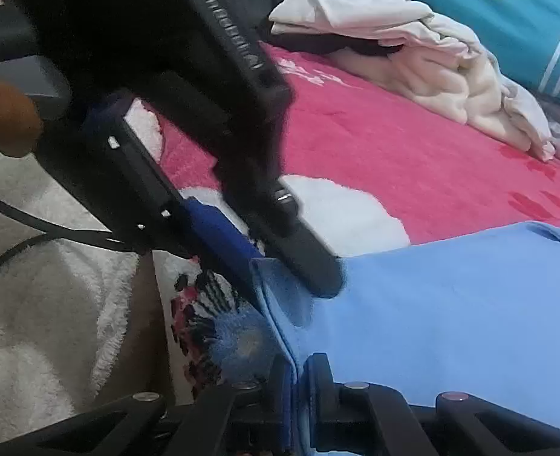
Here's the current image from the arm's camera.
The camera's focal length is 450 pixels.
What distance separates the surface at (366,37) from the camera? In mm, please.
578 millimeters, roughly.
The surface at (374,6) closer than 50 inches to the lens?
Yes
